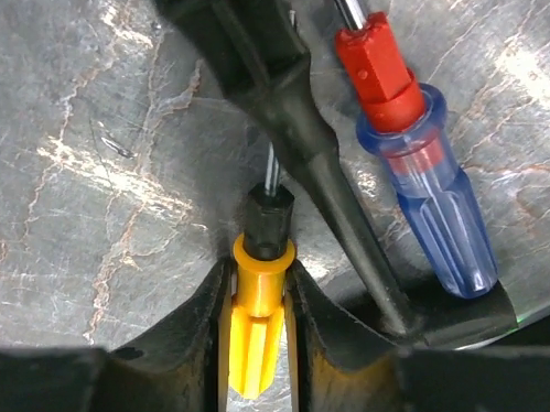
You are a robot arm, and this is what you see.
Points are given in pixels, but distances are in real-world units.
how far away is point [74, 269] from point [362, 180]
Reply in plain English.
In the real scene, point [362, 180] and point [74, 269] are separated by 10.0 centimeters, point to point.
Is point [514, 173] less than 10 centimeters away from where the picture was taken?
no
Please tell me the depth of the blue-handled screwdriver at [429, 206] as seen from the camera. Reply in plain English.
Along the camera's viewing axis, the blue-handled screwdriver at [429, 206] is 11.2 centimeters out.
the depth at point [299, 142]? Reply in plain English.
The depth of point [299, 142] is 9.6 centimeters.
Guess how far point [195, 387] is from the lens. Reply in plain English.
The distance between the lens and point [195, 387] is 7.6 centimeters.
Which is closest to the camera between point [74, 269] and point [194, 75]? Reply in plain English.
Point [74, 269] and point [194, 75] differ in depth, and the closer of them is point [194, 75].
